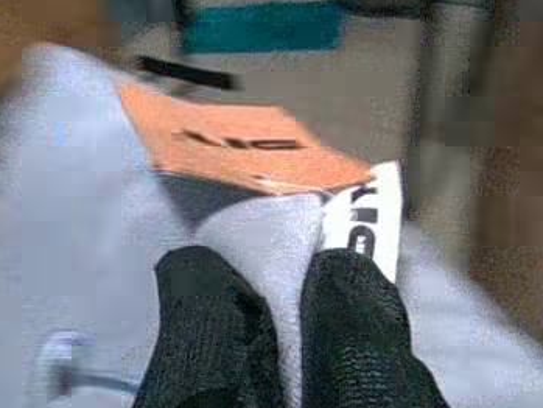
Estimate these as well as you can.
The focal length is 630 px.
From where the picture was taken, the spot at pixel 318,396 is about 64 millimeters away.
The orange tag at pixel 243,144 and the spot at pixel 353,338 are 76 millimeters apart.
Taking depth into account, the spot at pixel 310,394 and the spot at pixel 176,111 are 88 millimeters apart.
